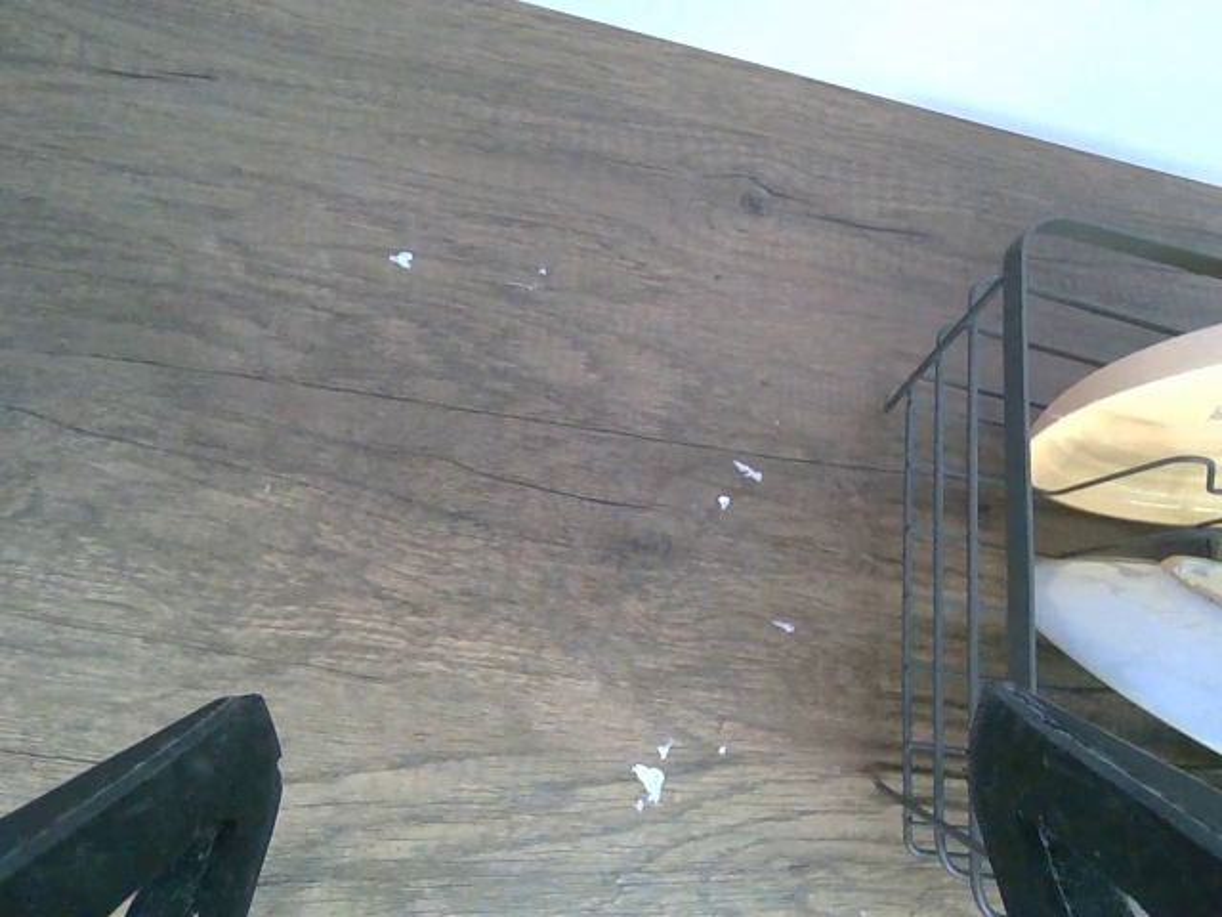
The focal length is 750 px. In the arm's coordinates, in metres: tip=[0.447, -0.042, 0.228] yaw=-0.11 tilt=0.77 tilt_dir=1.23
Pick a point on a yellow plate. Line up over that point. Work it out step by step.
Yellow plate: at (1148, 409)
Where the gripper would land: (508, 716)
Offset right in the picture ~ 0.210 m
Offset up in the picture ~ 0.099 m
Picture right, in the arm's axes = (cos(yaw), sin(yaw)) = (cos(-0.11), sin(-0.11)) = (0.994, -0.110)
Picture up, in the arm's axes = (-sin(yaw), cos(yaw)) = (0.110, 0.994)
Move = offset right * picture right + offset up * picture up = 0.210 * (0.994, -0.110) + 0.099 * (0.110, 0.994) = (0.220, 0.075) m
New position = tip + move = (0.447, -0.042) + (0.220, 0.075) = (0.667, 0.033) m
Distance to move = sqrt(0.220**2 + 0.075**2) = 0.232 m
Lined up before moving (within 0.02 m)? 0.232 >= 0.02, so no
